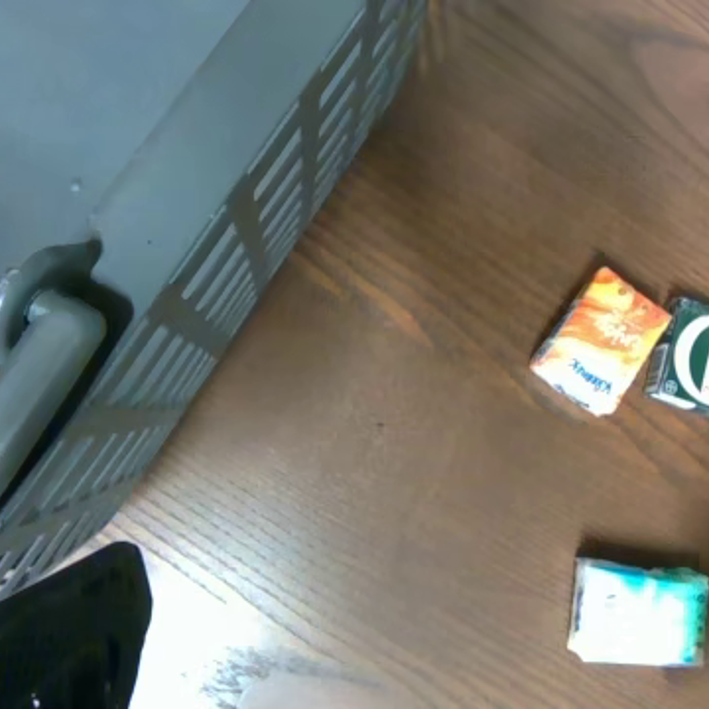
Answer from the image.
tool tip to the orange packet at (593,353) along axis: 262mm
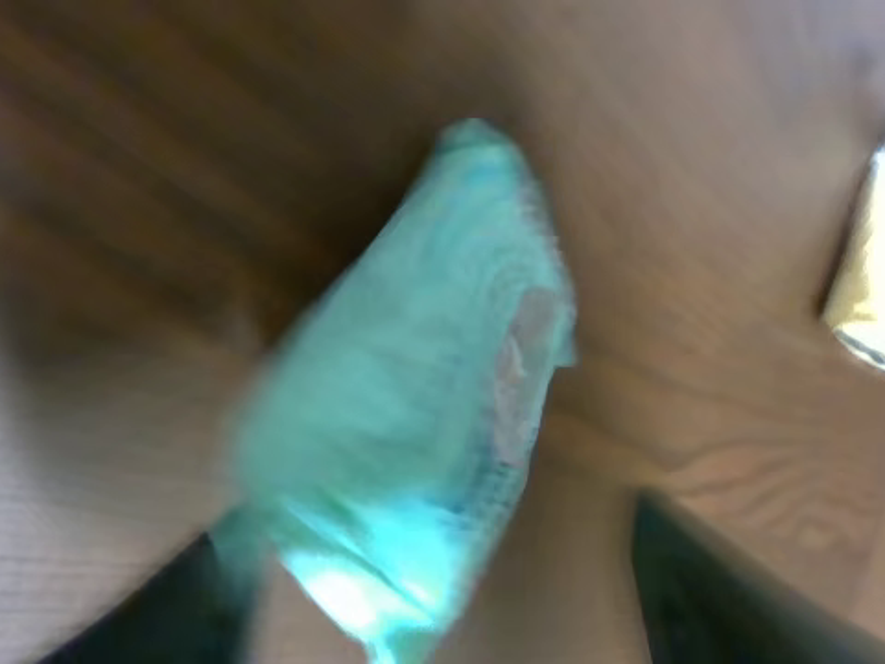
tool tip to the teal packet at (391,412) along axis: 30mm
